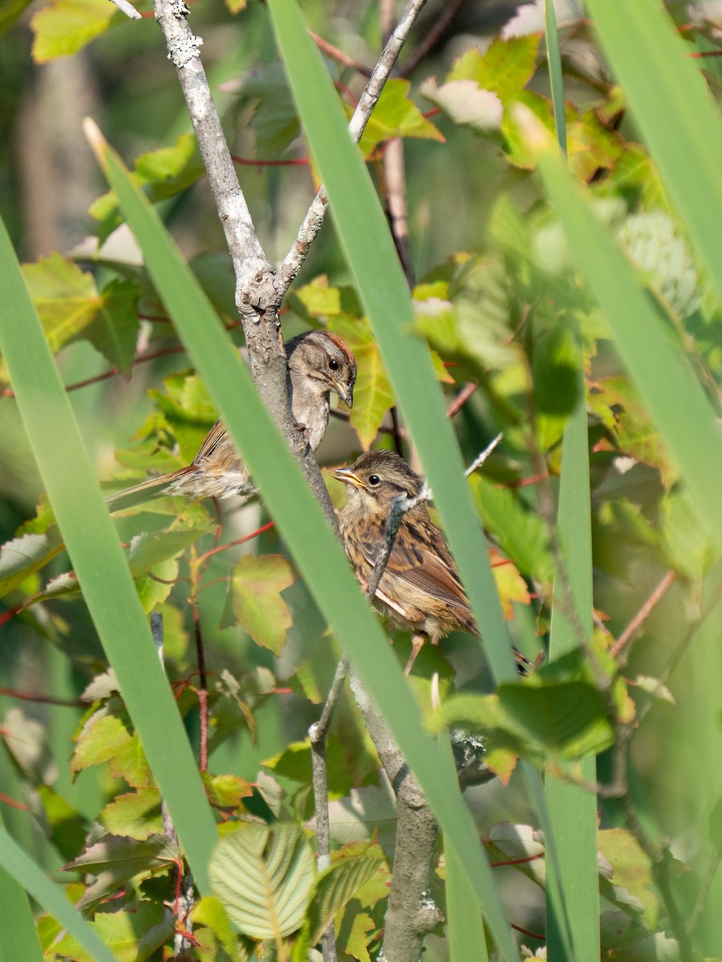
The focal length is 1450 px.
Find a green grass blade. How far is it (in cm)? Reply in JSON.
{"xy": [564, 640], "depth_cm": 60.9}
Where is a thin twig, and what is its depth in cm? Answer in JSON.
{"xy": [170, 833], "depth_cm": 81.2}
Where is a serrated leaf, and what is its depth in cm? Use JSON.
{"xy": [535, 717], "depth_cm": 53.2}
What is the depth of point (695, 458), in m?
0.52
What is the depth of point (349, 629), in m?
0.55
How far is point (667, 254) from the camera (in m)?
0.55
